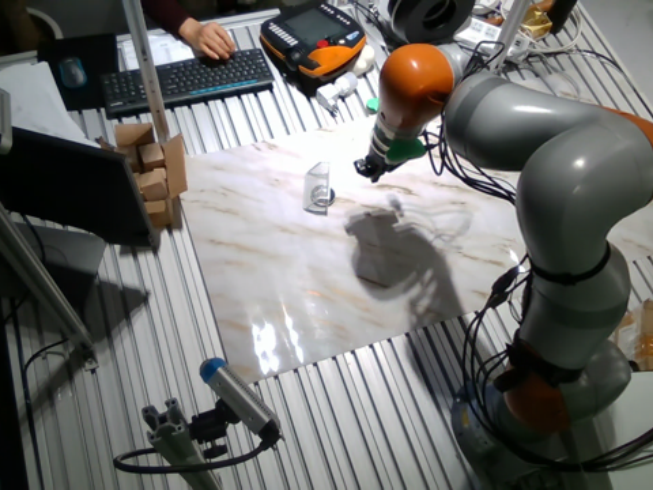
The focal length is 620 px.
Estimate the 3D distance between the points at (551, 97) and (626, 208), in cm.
20.6
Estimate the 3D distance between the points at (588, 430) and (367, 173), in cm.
68.3
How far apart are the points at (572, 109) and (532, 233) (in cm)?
19.4
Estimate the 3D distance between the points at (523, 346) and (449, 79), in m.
0.457
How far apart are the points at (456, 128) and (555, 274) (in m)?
0.263
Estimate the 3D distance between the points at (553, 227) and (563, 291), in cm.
13.4
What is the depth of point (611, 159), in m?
0.746
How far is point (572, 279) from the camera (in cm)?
83.0
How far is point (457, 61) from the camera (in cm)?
107.4
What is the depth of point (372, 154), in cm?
129.9
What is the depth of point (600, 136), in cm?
77.0
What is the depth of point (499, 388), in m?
0.995
